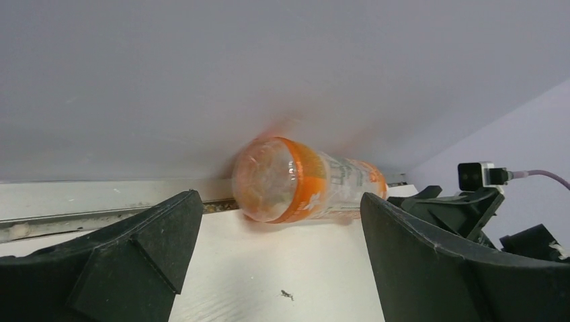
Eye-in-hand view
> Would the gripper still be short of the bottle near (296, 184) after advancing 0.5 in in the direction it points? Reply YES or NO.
YES
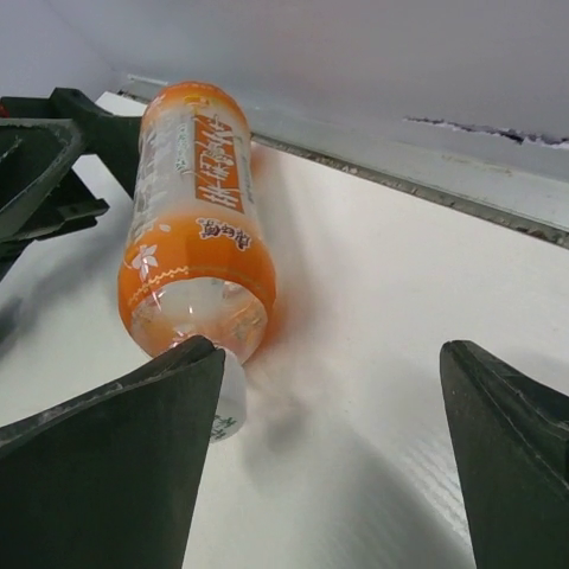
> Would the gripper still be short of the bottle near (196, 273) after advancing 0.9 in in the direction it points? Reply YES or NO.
YES
